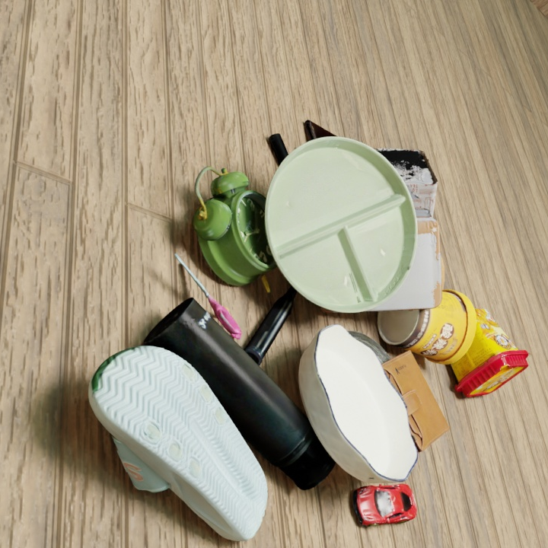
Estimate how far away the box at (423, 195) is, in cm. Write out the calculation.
Edge pixels: (414, 150), (407, 309)
Real size ≈ 23.1 cm
Size in the image = √((414 - 407)² + (309 - 150)²) = 159 px
Focal length ≈ 700 px
Depth = focal length · real size / size in the image = 700 · 23.1 / 159 = 101.7 cm
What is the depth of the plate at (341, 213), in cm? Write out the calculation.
Edge pixels: (342, 137), (343, 313)
Real size ≈ 22.9 cm
Size in the image = √((343 - 342)² + (313 - 137)²) = 176 px
Depth = focal length · real size / size in the image = 700 · 22.9 / 176 = 91.1 cm
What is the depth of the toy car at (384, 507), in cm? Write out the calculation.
Edge pixels: (351, 506), (415, 501)
Real size ≈ 8.1 cm
Size in the image = √((415 - 351)² + (506 - 501)²) = 64 px
Depth = focal length · real size / size in the image = 700 · 8.1 / 64 = 88.6 cm
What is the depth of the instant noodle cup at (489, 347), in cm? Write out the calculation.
Edge pixels: (455, 392), (510, 339)
Real size ≈ 12.9 cm
Size in the image = √((510 - 455)² + (392 - 339)²) = 76 px
Depth = focal length · real size / size in the image = 700 · 12.9 / 76 = 118.8 cm
